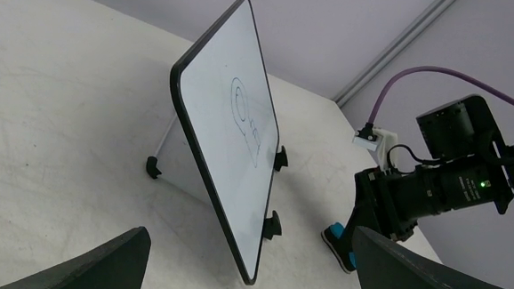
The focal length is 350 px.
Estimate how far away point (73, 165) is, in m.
0.315
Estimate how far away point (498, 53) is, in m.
0.754
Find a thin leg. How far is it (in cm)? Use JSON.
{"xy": [166, 133], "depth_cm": 42.3}
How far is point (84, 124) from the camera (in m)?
0.353
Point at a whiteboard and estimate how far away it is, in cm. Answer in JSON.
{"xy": [220, 109], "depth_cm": 29.1}
